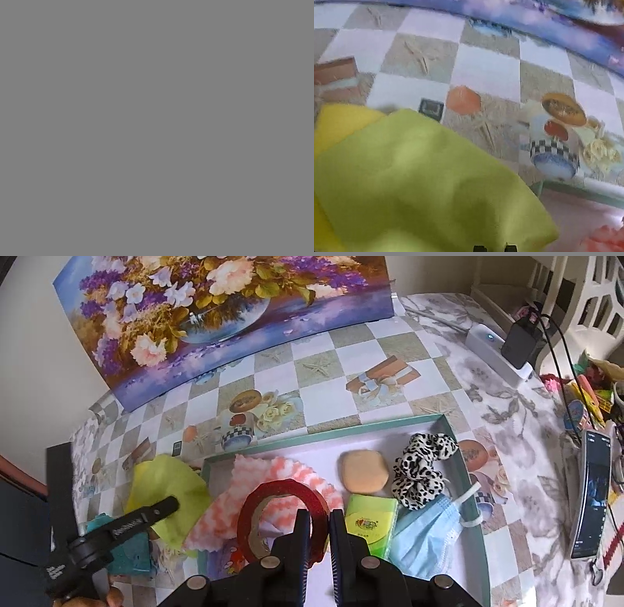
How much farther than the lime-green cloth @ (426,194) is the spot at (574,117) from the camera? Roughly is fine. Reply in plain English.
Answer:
With the lime-green cloth @ (426,194) set to zero depth, the spot at (574,117) sits at 10 cm.
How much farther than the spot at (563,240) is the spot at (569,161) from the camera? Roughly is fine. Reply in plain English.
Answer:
With the spot at (563,240) set to zero depth, the spot at (569,161) sits at 4 cm.
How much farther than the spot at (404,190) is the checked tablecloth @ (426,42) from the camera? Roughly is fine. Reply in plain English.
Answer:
With the spot at (404,190) set to zero depth, the checked tablecloth @ (426,42) sits at 11 cm.
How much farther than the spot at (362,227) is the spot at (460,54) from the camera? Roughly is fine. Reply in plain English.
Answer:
With the spot at (362,227) set to zero depth, the spot at (460,54) sits at 12 cm.
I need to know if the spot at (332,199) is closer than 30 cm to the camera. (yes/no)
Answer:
yes
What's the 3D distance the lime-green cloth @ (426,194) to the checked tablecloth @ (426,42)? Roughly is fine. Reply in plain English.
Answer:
The Euclidean distance from the lime-green cloth @ (426,194) to the checked tablecloth @ (426,42) measures 17 cm.
